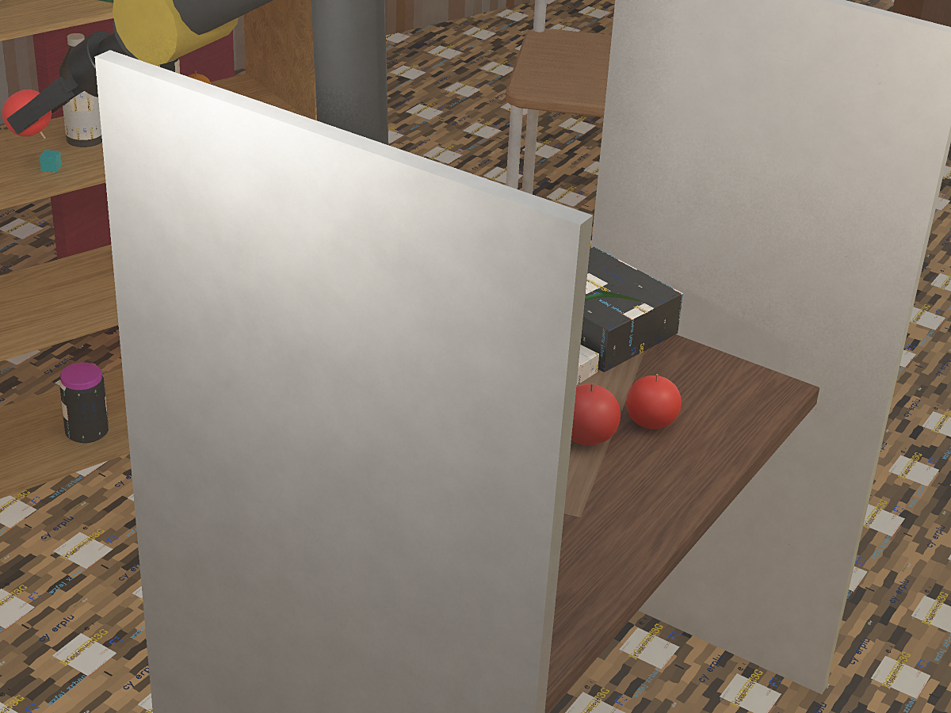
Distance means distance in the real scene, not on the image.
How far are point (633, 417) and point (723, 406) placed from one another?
138mm

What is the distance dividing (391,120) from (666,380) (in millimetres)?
2707

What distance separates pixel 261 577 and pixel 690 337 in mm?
1064

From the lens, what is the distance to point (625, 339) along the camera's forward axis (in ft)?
6.950

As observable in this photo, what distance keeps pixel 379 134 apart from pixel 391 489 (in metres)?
0.419

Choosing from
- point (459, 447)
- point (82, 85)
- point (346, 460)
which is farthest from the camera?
point (82, 85)

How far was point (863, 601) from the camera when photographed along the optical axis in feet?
9.776

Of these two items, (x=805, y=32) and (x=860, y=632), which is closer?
(x=805, y=32)

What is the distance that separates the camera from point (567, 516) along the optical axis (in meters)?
1.868

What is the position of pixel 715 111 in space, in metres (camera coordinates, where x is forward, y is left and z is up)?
(2.383, -0.350, 0.358)

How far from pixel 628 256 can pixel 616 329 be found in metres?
0.514

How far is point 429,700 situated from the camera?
166.6 cm

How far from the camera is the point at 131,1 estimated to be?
187.2 centimetres

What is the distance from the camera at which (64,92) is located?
1970 millimetres

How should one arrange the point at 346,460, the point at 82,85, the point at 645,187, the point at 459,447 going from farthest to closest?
1. the point at 645,187
2. the point at 82,85
3. the point at 346,460
4. the point at 459,447

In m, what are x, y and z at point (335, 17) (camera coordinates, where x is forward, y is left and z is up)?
(1.674, 0.143, 0.348)

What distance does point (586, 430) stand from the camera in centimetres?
194.3

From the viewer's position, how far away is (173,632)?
6.156ft

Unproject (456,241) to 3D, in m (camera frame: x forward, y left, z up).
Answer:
(1.365, 0.016, 0.096)

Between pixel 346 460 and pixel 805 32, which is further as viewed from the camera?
pixel 805 32

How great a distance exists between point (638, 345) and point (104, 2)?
122.4 cm

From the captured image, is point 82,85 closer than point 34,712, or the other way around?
point 82,85

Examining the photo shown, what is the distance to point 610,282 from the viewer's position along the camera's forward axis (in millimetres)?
2183
